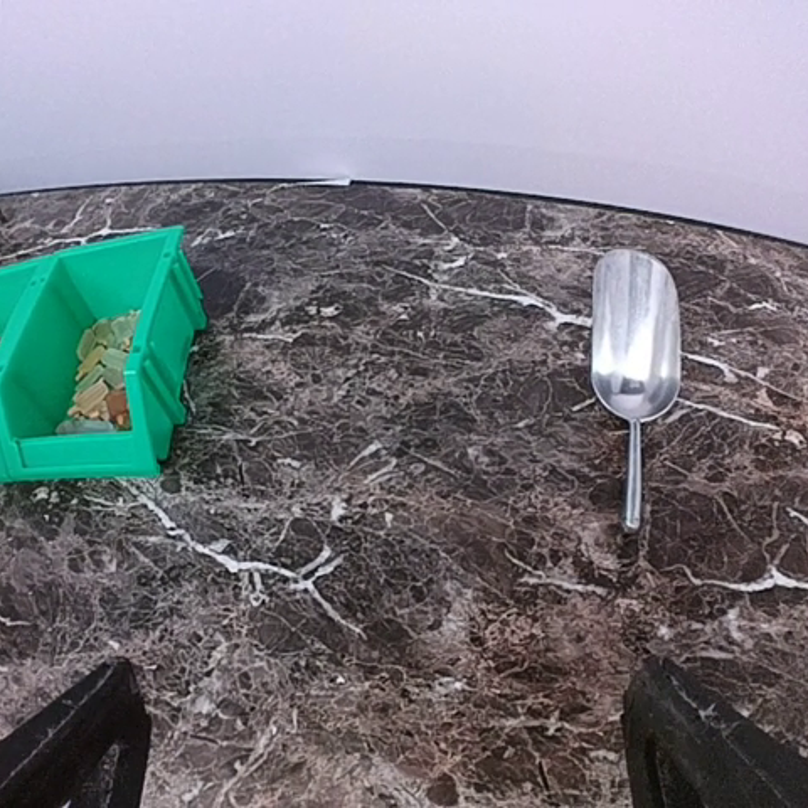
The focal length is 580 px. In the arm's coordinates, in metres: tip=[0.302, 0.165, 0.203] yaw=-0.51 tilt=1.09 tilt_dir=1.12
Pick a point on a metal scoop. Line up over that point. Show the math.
Metal scoop: pixel (637, 307)
Going straight down, the gripper lands at: (428, 749)
Error right in the picture ~ 0.139 m
Error up in the picture ~ 0.227 m
Picture right, in the arm's axes = (cos(yaw), sin(yaw)) = (cos(-0.51), sin(-0.51)) = (0.873, -0.488)
Picture up, in the arm's axes = (-sin(yaw), cos(yaw)) = (0.488, 0.873)
Move = error right * picture right + error up * picture up = 0.139 * (0.873, -0.488) + 0.227 * (0.488, 0.873) = (0.232, 0.130) m
New position = tip + move = (0.302, 0.165) + (0.232, 0.130) = (0.534, 0.295) m
Distance to move = sqrt(0.232**2 + 0.130**2) = 0.266 m
Lined up before the move (within 0.02 m)? 0.266 >= 0.02, so no
